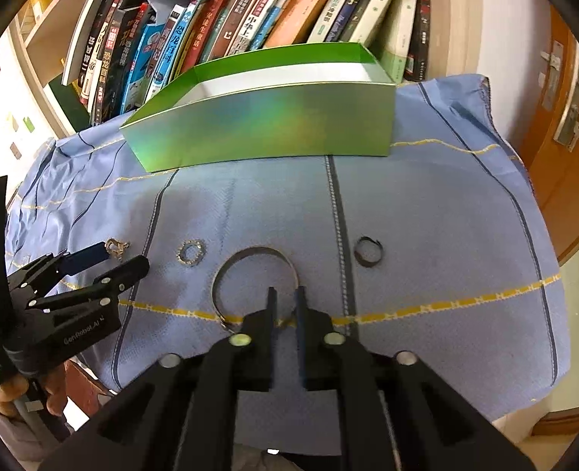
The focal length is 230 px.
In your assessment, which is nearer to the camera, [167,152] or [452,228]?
[452,228]

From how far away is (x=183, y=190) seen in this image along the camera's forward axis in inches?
8.35

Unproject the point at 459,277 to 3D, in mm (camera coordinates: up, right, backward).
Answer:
(-27, 110, -121)

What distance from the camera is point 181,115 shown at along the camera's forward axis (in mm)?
177

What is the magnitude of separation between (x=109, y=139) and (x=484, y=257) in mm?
618

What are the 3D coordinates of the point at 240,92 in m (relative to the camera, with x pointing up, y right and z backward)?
(0.113, -0.039, -0.157)

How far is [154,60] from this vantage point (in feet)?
0.924

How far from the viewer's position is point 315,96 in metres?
0.156

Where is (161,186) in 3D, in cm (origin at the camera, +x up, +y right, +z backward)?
(5.4, -14.0, -22.4)

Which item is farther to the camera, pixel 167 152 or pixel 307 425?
pixel 167 152

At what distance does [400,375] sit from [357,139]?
0.181 m

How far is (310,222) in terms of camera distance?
16.9 centimetres

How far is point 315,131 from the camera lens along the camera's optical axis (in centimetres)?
18.4

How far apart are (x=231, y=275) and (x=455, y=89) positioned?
34.6 centimetres

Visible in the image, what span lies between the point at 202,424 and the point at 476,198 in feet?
0.744

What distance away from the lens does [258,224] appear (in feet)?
0.574

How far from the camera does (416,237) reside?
0.145 m

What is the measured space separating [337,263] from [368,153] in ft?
0.368

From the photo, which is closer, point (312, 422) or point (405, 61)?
point (312, 422)

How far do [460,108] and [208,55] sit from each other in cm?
38.9

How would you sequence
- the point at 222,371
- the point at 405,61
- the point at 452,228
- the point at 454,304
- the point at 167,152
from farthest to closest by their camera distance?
the point at 405,61
the point at 167,152
the point at 452,228
the point at 454,304
the point at 222,371

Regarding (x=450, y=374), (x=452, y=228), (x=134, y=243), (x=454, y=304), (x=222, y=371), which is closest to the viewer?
(x=222, y=371)

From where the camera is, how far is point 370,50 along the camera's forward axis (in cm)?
30.8
